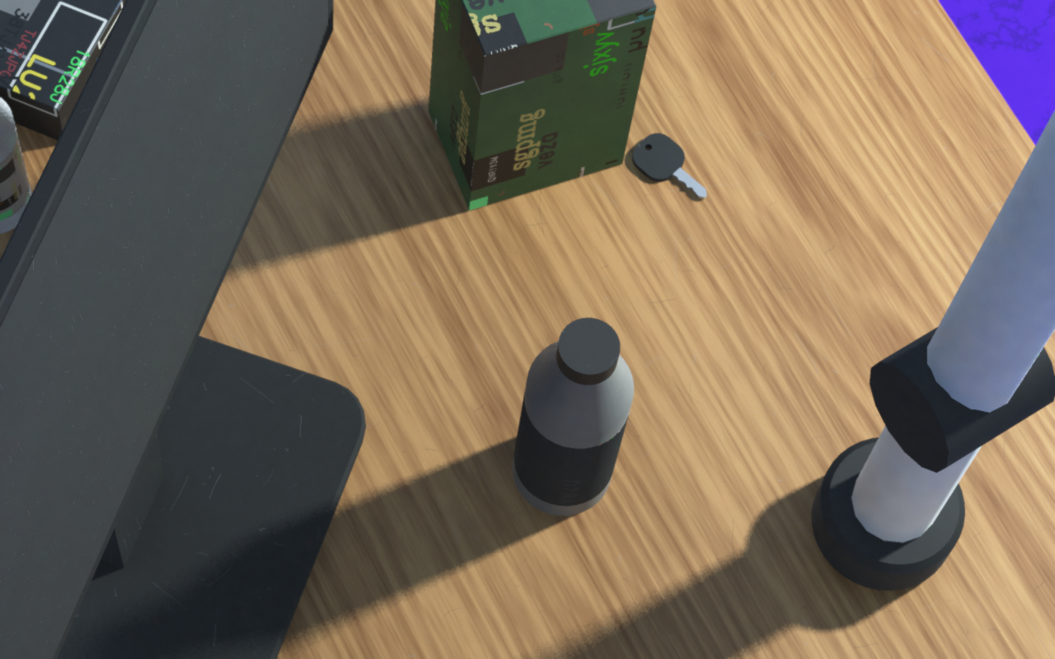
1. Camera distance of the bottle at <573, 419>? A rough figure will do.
4 ft
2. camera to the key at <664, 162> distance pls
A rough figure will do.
5 ft
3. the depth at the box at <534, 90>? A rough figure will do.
4 ft
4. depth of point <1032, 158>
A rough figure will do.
3 ft
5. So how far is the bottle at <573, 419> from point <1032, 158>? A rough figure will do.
1 ft
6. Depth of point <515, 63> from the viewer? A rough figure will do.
4 ft
